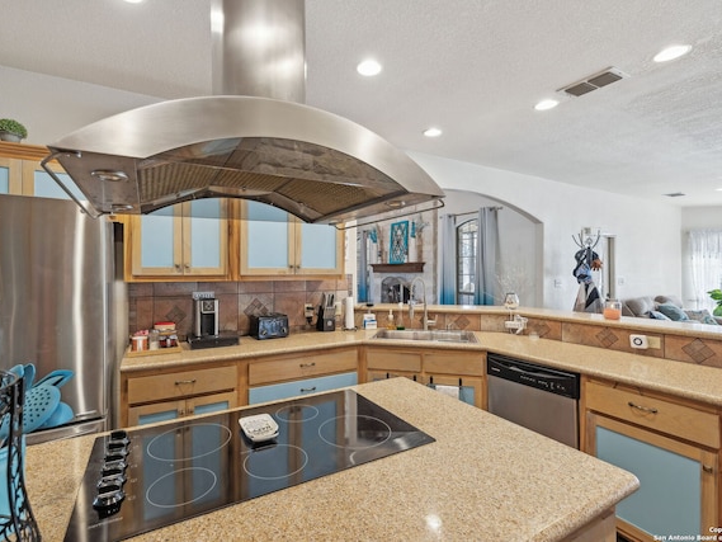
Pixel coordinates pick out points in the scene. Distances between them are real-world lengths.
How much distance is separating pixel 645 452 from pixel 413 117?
101 inches

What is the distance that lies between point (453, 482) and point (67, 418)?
37.8 inches

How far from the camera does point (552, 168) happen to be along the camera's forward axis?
176 inches

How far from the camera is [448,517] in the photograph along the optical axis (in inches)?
32.0

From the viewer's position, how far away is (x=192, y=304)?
277 cm

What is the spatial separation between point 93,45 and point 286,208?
156 cm

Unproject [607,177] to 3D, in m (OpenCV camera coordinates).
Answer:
(3.18, -1.21, 4.92)

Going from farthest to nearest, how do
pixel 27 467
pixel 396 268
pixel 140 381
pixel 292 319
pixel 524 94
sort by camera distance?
1. pixel 396 268
2. pixel 292 319
3. pixel 524 94
4. pixel 140 381
5. pixel 27 467

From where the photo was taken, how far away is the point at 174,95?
266 centimetres

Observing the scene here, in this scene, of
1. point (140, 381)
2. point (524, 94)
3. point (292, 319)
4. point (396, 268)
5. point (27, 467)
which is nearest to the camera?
point (27, 467)

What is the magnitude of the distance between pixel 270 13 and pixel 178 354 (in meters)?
2.01

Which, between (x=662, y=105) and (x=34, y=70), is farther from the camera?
(x=662, y=105)

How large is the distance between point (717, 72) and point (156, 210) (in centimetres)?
326

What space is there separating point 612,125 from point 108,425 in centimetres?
418

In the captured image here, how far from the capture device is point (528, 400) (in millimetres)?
2333

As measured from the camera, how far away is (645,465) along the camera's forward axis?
183cm

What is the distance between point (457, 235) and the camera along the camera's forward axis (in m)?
6.74

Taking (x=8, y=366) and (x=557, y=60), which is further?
(x=557, y=60)

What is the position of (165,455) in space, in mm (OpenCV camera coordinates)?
(-575, 541, 1104)

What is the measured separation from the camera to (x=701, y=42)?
6.67 feet

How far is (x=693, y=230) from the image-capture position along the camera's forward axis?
735 cm

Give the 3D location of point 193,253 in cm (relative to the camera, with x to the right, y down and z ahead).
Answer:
(-114, -12, 254)

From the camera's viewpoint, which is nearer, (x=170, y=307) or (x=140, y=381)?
(x=140, y=381)
